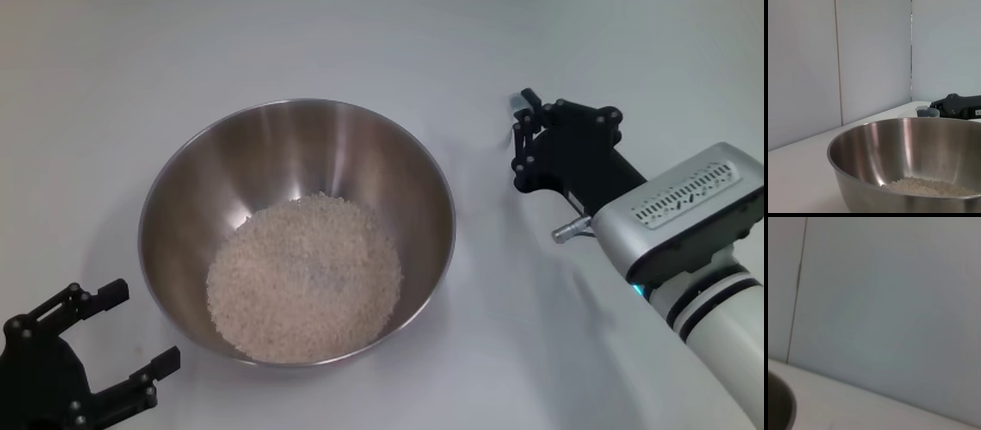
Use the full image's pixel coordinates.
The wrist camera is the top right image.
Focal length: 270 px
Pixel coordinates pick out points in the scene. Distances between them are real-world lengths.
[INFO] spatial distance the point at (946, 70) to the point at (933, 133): 574 millimetres.
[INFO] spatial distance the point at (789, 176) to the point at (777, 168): 40 millimetres.
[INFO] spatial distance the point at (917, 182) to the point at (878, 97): 471 millimetres.
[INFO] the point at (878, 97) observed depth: 828 millimetres.
